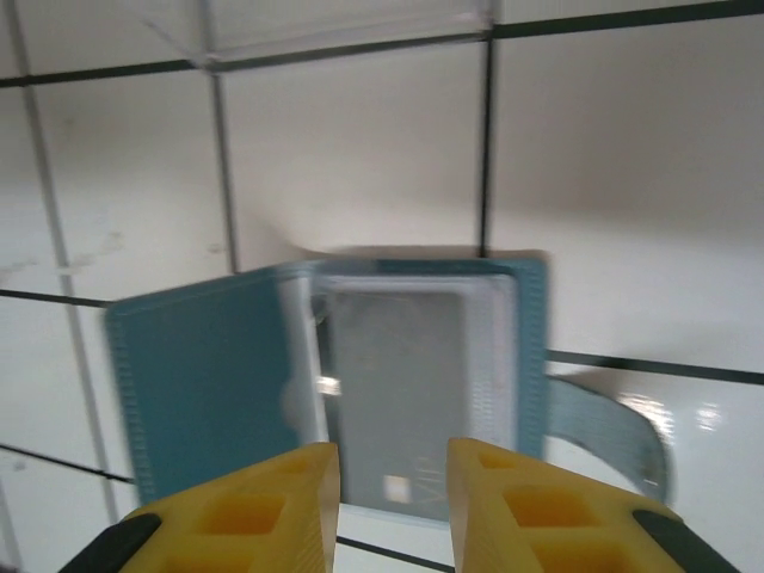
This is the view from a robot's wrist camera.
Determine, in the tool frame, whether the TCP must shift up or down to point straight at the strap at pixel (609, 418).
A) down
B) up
A
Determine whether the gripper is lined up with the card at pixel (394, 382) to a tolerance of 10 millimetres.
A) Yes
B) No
B
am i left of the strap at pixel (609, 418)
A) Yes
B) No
A
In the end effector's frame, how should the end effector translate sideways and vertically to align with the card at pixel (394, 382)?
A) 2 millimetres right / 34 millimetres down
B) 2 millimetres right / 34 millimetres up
A
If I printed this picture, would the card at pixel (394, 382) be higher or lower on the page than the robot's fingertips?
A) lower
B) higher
B
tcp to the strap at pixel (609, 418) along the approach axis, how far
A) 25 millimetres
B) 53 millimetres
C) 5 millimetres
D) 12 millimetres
B
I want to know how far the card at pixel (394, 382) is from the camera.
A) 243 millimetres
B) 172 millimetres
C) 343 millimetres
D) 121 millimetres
B
